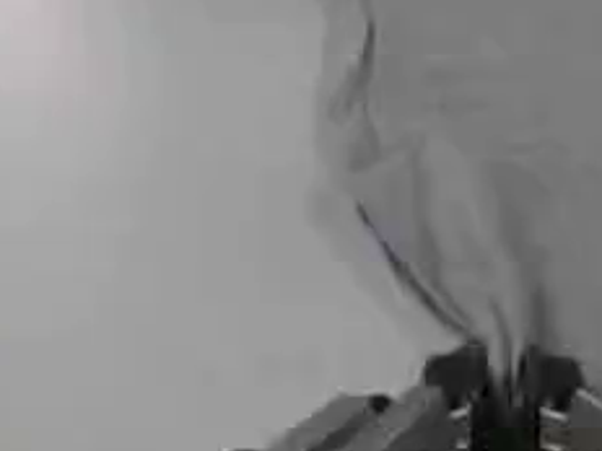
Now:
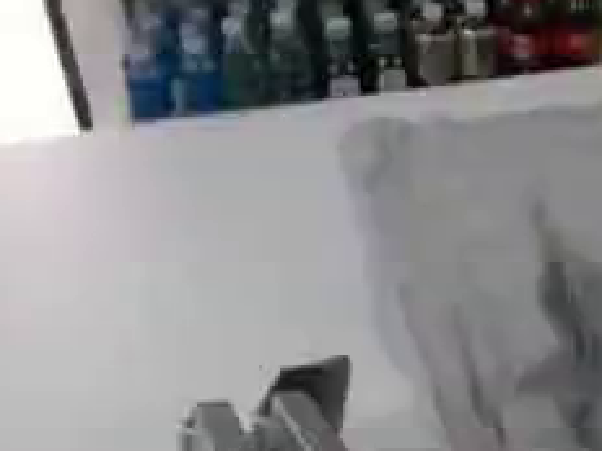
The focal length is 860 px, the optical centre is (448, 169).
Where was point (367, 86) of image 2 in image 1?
out of view
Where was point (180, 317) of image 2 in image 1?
out of view
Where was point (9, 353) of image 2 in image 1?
out of view
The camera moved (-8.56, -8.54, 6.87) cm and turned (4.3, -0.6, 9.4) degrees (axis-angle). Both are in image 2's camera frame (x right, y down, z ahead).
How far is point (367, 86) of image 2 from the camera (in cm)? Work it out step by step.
In image 1: out of view, so can't triangulate
Estimated depth ≈ 133.9 cm
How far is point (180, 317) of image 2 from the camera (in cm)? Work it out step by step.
In image 1: out of view, so can't triangulate
Estimated depth ≈ 35.2 cm
